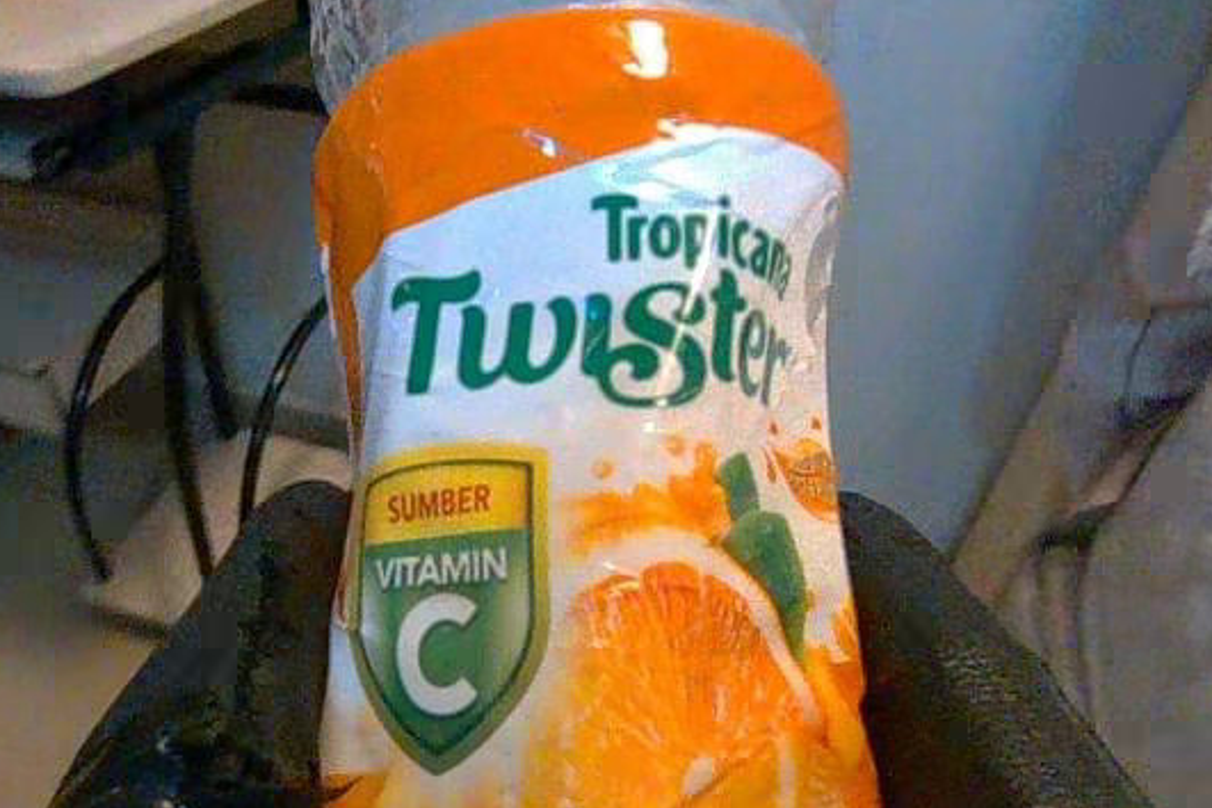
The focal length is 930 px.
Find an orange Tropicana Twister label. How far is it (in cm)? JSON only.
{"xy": [585, 578], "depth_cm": 6.6}
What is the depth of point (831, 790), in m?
0.065
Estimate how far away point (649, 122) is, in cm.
7.2
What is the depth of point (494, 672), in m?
0.065
